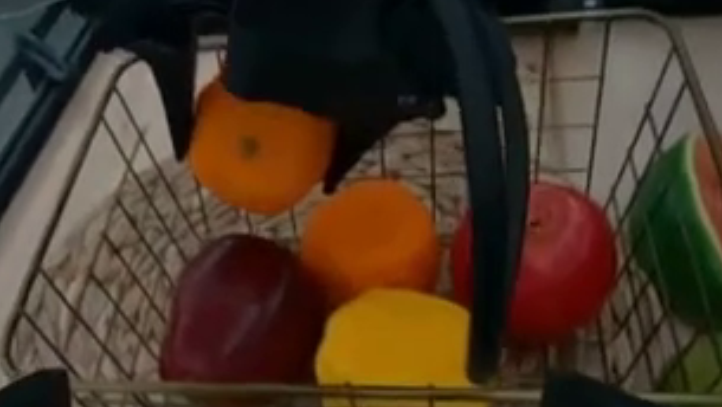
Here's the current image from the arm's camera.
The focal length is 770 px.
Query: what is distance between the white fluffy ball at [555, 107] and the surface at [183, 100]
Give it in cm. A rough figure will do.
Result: not in frame
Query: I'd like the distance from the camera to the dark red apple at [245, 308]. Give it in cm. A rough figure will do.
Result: 36
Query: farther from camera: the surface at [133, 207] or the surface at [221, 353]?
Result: surface at [133, 207]
